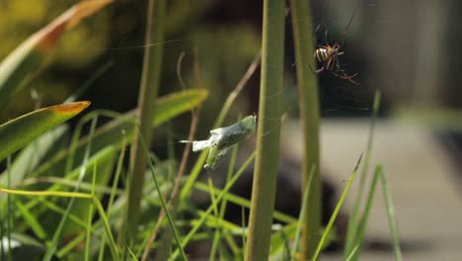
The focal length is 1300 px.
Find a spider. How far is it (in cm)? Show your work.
Location: (333, 56)
Opposite edges: (326, 30), (335, 75)
Size in pixels = sqrt((335 - 326)^2 + (75 - 30)^2) = 46 px
Actual size ≈ 2.3 cm
Depth = focal length * actual size / size in pixels = 1300 * 2.3 / 46 = 65.0 cm
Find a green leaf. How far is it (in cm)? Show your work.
Location: (125, 129)
Opposite edges: (31, 174), (206, 91)
Size in pixels = sqrt((206 - 31)^2 + (174 - 91)^2) = 194 px
Actual size ≈ 14.0 cm
Depth = focal length * actual size / size in pixels = 1300 * 14.0 / 194 = 93.8 cm
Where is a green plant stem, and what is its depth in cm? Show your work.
Location: (361, 182)
Opposite edges: (346, 257), (377, 89)
Size in pixels = sqrt((377 - 346)^2 + (257 - 89)^2) = 171 px
Actual size ≈ 9.9 cm
Depth = focal length * actual size / size in pixels = 1300 * 9.9 / 171 = 75.3 cm
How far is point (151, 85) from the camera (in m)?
0.77
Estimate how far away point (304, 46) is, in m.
0.67
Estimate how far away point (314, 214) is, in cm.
70.3
